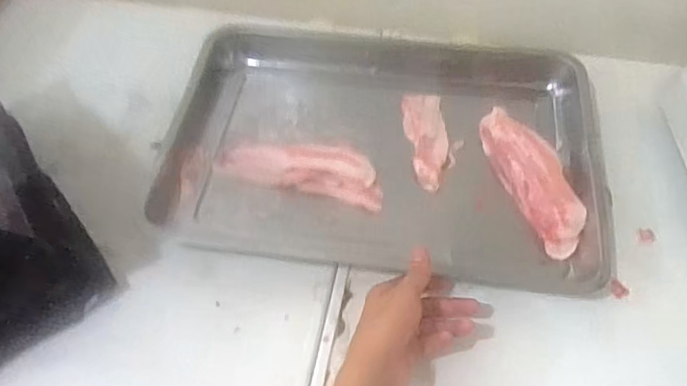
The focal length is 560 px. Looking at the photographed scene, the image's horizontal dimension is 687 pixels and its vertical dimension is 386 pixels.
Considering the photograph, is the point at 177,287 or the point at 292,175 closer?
the point at 177,287

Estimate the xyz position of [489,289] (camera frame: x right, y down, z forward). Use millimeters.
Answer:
(153, 101, 586)

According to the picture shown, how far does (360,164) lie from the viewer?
0.64m

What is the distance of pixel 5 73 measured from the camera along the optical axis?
2.202 ft

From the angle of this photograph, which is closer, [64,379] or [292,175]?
[64,379]

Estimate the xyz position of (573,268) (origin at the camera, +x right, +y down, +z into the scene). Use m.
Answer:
(0.244, 0.080, 0.594)

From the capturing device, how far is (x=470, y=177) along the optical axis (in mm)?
659

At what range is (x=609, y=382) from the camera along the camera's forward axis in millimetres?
525

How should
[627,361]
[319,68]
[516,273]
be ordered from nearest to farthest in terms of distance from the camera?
[627,361] → [516,273] → [319,68]

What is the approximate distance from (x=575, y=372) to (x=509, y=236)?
15.6 cm

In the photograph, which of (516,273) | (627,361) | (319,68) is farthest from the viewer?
(319,68)

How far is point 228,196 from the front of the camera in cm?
64.9

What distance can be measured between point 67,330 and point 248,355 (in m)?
0.19

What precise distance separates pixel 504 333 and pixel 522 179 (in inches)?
7.04

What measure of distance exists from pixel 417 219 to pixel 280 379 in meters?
0.23

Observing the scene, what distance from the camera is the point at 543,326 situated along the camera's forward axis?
1.821ft

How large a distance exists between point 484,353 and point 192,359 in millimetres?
284

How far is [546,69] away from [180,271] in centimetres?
51.4

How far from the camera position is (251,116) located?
28.04 inches

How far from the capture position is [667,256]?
606 millimetres

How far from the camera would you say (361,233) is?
2.021 feet

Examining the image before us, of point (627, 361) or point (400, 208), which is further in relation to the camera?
point (400, 208)

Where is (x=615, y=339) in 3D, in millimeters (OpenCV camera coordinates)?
(267, 143, 548)
